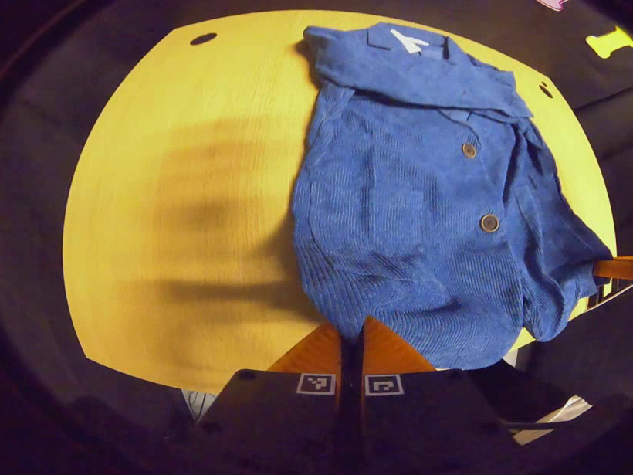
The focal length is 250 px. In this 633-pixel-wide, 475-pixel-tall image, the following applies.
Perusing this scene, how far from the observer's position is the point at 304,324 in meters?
0.194

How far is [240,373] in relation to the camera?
7.5 cm

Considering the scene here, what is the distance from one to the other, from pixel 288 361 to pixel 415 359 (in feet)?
0.177

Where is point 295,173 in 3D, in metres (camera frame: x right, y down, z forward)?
(-0.021, -0.067, 0.223)

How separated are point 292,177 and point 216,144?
0.098m

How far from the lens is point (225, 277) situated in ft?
0.667

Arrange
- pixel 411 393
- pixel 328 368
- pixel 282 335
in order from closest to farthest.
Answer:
1. pixel 411 393
2. pixel 328 368
3. pixel 282 335

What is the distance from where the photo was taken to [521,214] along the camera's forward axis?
0.228m

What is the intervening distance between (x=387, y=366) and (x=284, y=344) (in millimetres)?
129

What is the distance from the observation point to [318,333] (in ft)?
0.397

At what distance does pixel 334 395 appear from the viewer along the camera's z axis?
2.55 inches

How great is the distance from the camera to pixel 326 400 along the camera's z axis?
62 mm

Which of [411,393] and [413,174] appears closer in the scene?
[411,393]

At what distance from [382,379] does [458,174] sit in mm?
243

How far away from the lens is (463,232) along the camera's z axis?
209mm

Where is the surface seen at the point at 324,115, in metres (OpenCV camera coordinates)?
(0.005, -0.145, 0.230)

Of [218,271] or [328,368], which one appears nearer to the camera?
[328,368]

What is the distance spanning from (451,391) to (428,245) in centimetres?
17.2

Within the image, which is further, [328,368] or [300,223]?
[300,223]

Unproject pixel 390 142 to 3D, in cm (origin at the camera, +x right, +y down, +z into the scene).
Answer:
(7.5, -11.2, 23.0)

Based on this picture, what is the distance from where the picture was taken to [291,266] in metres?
0.205

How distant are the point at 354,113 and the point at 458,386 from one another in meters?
0.281

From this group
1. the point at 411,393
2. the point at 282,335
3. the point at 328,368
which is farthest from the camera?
the point at 282,335
